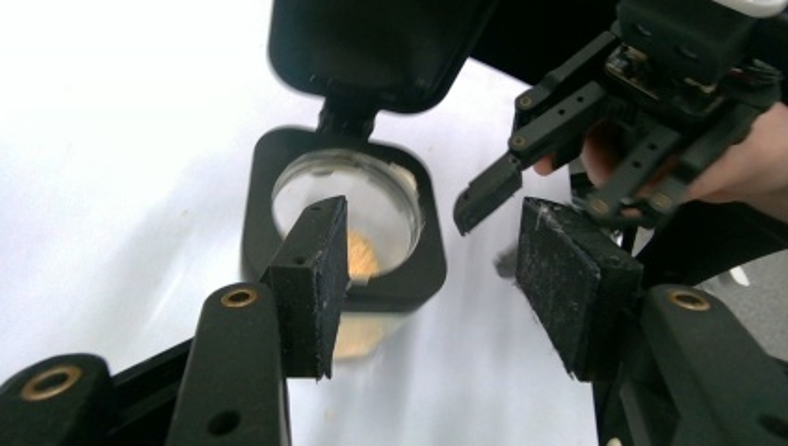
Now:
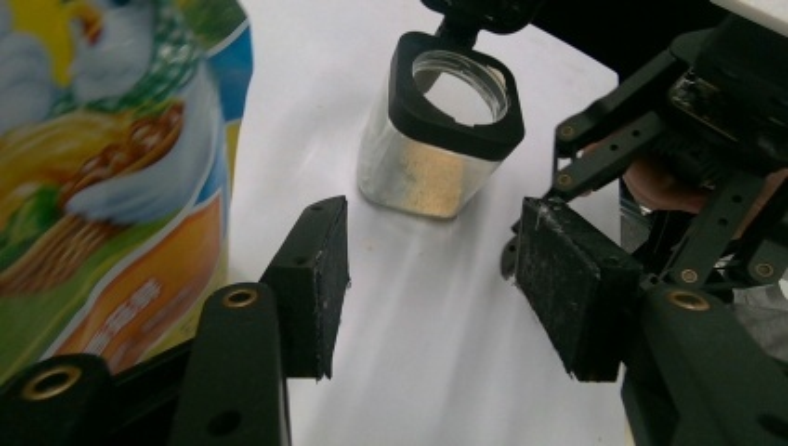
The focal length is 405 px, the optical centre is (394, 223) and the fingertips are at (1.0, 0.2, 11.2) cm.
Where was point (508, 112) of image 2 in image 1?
[421, 239]
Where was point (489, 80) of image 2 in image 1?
[396, 185]
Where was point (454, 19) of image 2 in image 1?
[339, 102]
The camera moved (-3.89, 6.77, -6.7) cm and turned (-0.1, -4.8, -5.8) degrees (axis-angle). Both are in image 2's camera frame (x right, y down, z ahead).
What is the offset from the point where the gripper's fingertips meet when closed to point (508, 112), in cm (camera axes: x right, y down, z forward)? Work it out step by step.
Match in image 1: (421, 239)
Lens distortion: small
Without the rotation = (421, 239) rotated by (0.1, 4.8, 5.8) degrees = (454, 243)
Disparity in y = 243 - 112 = 131 px
Pixels from centre = 243 - 223 = 20 px
Depth = (focal length * move down - pixels from centre * move ahead) / disparity = (405 * 6.77 - 20 * (-6.7)) / 131 = (2741.85 - (-134)) / 131 = 2875.85 / 131 = 22.0 cm
Right of the camera = (x - centre x) * depth / focal length = (508 - 394) * 22.0 / 405 = 6.2 cm
Down from the camera = (y - centre y) * depth / focal length = (112 - 223) * 22.0 / 405 = -6.0 cm
From the fingertips = (right, down, depth) - fingertips = (6.2, -6.0, 22.0) - (1.0, 0.2, 11.2) = (5.2, -6.2, 10.8) cm
Would the fingertips close on that exact spot? no
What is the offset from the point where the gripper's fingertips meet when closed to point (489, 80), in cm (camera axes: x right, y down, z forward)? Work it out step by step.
Match in image 1: (396, 185)
Lens distortion: small
Without the rotation = (396, 185) rotated by (0.1, 4.8, 5.8) degrees = (434, 186)
Disparity in y = 186 - 80 = 106 px
Pixels from centre = 186 - 223 = -37 px
Depth = (focal length * move down - pixels from centre * move ahead) / disparity = (405 * 6.77 - (-37) * (-6.7)) / 106 = (2741.85 - 247.9) / 106 = 2493.95 / 106 = 23.5 cm
Right of the camera = (x - centre x) * depth / focal length = (489 - 394) * 23.5 / 405 = 5.5 cm
Down from the camera = (y - centre y) * depth / focal length = (80 - 223) * 23.5 / 405 = -8.3 cm
From the fingertips = (right, down, depth) - fingertips = (5.5, -8.3, 23.5) - (1.0, 0.2, 11.2) = (4.5, -8.5, 12.3) cm
Would the fingertips close on that exact spot? no
